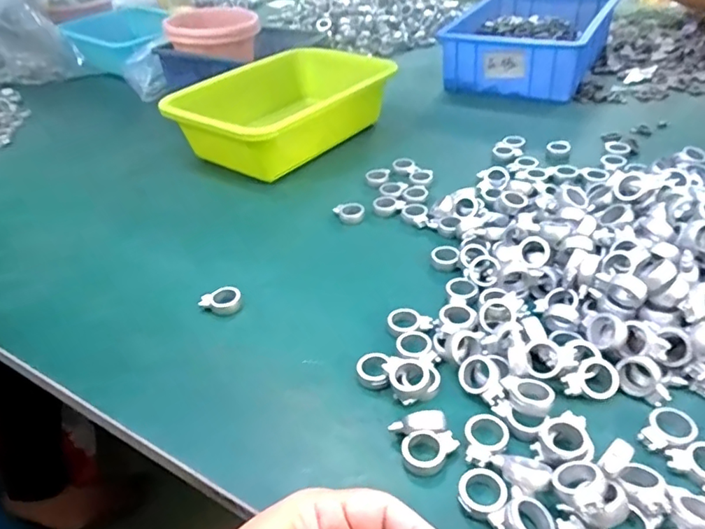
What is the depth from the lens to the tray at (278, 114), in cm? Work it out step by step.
Edge pixels: (189, 146), (398, 68)
Actual span across the line of sight ≈ 28.8 cm
Span in the image = √((398 - 189)² + (146 - 68)²) = 223 px
Focal length ≈ 540 px
Distance from the camera = focal length · actual span / span in the image = 540 · 28.8 / 223 = 69.7 cm
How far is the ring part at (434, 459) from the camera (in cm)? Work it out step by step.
Edge pixels: (400, 445), (459, 445)
Actual span across the line of sight ≈ 3.5 cm
Span in the image = 459 - 400 = 59 px
Distance from the camera = focal length · actual span / span in the image = 540 · 3.5 / 59 = 32.0 cm
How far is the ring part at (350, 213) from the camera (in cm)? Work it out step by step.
Edge pixels: (332, 210), (365, 210)
Actual span across the line of sight ≈ 3.3 cm
Span in the image = 365 - 332 = 33 px
Distance from the camera = focal length · actual span / span in the image = 540 · 3.3 / 33 = 54.0 cm
